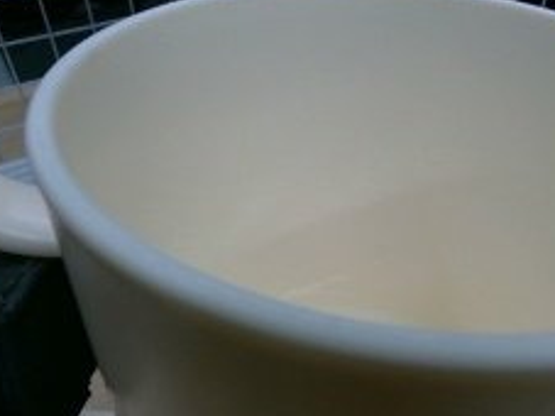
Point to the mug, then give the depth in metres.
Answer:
[416,236], 0.138 metres

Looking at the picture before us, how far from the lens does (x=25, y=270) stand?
0.075 m

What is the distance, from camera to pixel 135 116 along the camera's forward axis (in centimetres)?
9.5

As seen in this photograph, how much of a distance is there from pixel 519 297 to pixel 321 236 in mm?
52

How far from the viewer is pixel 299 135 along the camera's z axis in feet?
0.413

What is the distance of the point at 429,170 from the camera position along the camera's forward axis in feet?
0.425

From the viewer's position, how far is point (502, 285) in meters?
0.123

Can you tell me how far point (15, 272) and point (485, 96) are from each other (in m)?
0.096

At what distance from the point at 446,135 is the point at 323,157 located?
0.030 meters

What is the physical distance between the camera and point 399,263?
5.62 inches

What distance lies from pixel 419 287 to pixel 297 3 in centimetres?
8.0

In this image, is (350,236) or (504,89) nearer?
(504,89)

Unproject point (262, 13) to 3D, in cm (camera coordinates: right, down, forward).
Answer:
(-0.3, -3.8, 10.5)

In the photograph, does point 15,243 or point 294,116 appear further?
point 294,116

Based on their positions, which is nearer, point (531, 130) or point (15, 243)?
point (15, 243)

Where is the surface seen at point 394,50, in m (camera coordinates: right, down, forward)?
(0.026, -0.035, 0.118)

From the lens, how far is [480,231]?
0.126 metres

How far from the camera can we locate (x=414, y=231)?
13.8 cm
